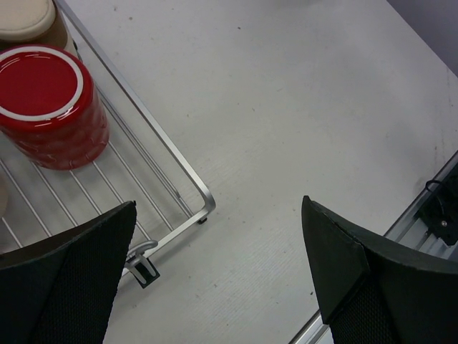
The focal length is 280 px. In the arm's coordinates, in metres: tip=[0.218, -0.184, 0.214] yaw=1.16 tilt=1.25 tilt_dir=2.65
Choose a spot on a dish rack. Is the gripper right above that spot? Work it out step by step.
Dish rack: at (166, 174)
Going straight down, the gripper lands at: (183, 259)
Error right in the image ≈ -0.029 m
Error up in the image ≈ 0.104 m
Image right, in the arm's axes = (cos(yaw), sin(yaw)) = (cos(1.16), sin(1.16)) = (0.399, 0.917)
Image up, in the arm's axes = (-sin(yaw), cos(yaw)) = (-0.917, 0.399)
Move = error right × image right + error up × image up = -0.029 × (0.399, 0.917) + 0.104 × (-0.917, 0.399) = (-0.107, 0.015) m
New position = tip + move = (0.218, -0.184) + (-0.107, 0.015) = (0.111, -0.169) m
Distance to move = √((-0.107)² + 0.015²) = 0.108 m
Lined up (within 0.02 m)? 0.108 ≥ 0.02, so no
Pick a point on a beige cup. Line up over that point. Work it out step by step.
Beige cup: at (25, 17)
Going straight down, the gripper lands at: (183, 259)
Error right in the image ≈ -0.158 m
Error up in the image ≈ 0.179 m
Image right, in the arm's axes = (cos(yaw), sin(yaw)) = (cos(1.16), sin(1.16)) = (0.399, 0.917)
Image up, in the arm's axes = (-sin(yaw), cos(yaw)) = (-0.917, 0.399)
Move = error right × image right + error up × image up = -0.158 × (0.399, 0.917) + 0.179 × (-0.917, 0.399) = (-0.227, -0.073) m
New position = tip + move = (0.218, -0.184) + (-0.227, -0.073) = (-0.009, -0.257) m
Distance to move = √((-0.227)² + (-0.073)²) = 0.238 m
Lined up before the move (within 0.02 m)? 0.238 ≥ 0.02, so no
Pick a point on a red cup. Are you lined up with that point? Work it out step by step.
Red cup: at (46, 100)
Going straight down, the gripper lands at: (183, 259)
Error right in the image ≈ -0.126 m
Error up in the image ≈ 0.102 m
Image right, in the arm's axes = (cos(yaw), sin(yaw)) = (cos(1.16), sin(1.16)) = (0.399, 0.917)
Image up, in the arm's axes = (-sin(yaw), cos(yaw)) = (-0.917, 0.399)
Move = error right × image right + error up × image up = -0.126 × (0.399, 0.917) + 0.102 × (-0.917, 0.399) = (-0.144, -0.075) m
New position = tip + move = (0.218, -0.184) + (-0.144, -0.075) = (0.074, -0.259) m
Distance to move = √((-0.144)² + (-0.075)²) = 0.162 m
Lined up (within 0.02 m)? 0.162 ≥ 0.02, so no
